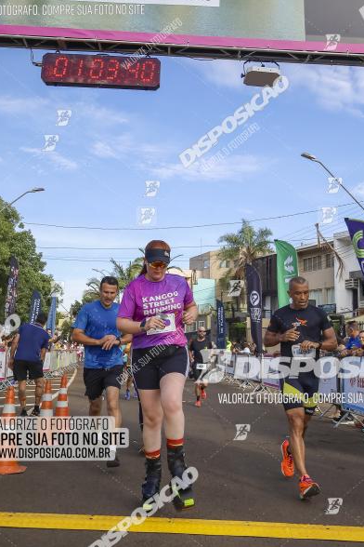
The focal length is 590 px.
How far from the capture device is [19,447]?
6784mm

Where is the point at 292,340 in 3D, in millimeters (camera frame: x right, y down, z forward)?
(1021, 608, 5399)

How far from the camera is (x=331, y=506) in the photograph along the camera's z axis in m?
4.94

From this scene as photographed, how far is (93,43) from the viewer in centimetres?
1161

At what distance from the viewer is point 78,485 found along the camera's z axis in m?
5.57

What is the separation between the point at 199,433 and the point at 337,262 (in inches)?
1452

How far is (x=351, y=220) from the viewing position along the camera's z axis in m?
11.6

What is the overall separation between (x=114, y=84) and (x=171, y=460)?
8.50m

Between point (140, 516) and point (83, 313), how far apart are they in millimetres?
3075

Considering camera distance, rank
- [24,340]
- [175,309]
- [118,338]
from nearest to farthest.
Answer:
1. [175,309]
2. [118,338]
3. [24,340]

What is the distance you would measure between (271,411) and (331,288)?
33.0m

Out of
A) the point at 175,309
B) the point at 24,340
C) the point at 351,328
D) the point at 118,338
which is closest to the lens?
the point at 175,309

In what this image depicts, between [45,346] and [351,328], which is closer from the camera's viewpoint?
[45,346]

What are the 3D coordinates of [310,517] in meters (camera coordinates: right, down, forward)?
(0.98, 1.86, 4.54)

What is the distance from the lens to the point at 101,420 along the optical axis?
703cm

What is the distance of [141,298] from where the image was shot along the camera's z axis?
16.5 ft

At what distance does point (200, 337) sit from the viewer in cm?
1888

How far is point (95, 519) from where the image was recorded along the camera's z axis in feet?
14.1

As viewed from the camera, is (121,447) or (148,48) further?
(148,48)

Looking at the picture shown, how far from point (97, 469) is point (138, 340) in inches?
87.3

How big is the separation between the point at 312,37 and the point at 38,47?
18.4 ft

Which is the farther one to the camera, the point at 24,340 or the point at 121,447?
the point at 24,340

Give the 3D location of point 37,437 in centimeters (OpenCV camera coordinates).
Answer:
(-172, 195, 713)
